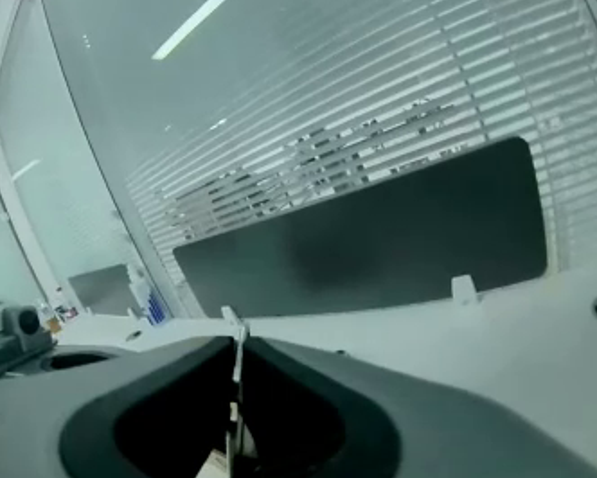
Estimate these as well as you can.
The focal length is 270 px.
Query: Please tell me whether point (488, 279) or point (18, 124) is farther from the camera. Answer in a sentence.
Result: In this photo, of point (488, 279) and point (18, 124), the more distant one is point (18, 124).
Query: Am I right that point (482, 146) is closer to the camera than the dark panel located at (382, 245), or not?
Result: Yes.
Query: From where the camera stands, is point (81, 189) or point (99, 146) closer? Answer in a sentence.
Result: Of point (81, 189) and point (99, 146), the one in front from the camera's view is point (99, 146).
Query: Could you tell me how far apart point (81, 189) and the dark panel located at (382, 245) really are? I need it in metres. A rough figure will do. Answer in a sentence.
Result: The vector from point (81, 189) to the dark panel located at (382, 245) has a length of 1.02 meters.
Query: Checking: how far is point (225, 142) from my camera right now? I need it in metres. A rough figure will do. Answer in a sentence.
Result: The image puts point (225, 142) at a depth of 0.53 meters.
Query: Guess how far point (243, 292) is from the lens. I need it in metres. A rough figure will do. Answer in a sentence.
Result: Along the camera's viewing axis, point (243, 292) is 0.69 meters out.
